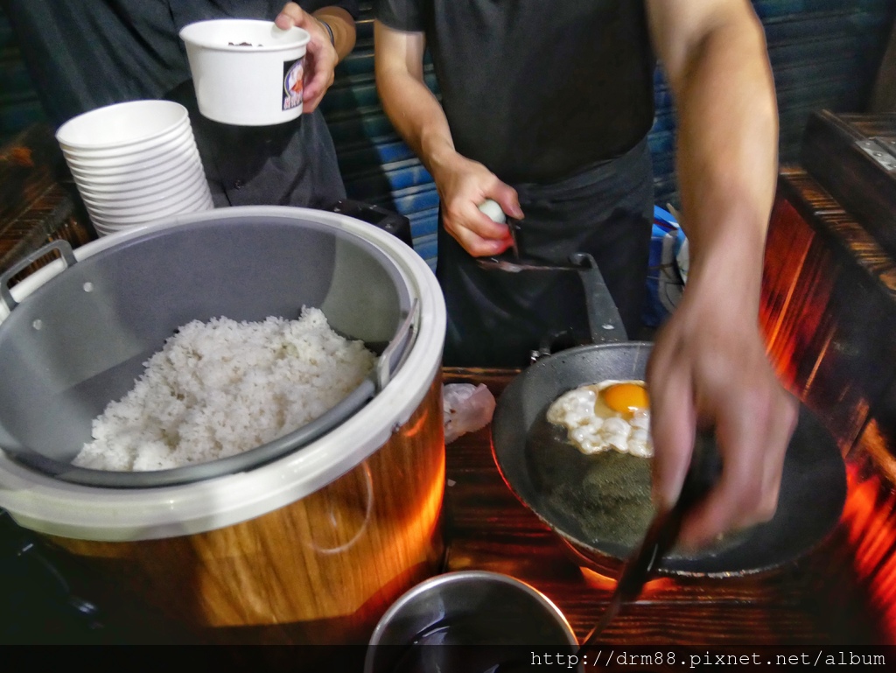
The white bowl located at 137,170 is at a depth of 63.3cm.
The fried egg located at 605,417 is at a depth of 62.5cm.
The actual length of the white bowl located at 137,170 is close to 12.4cm.
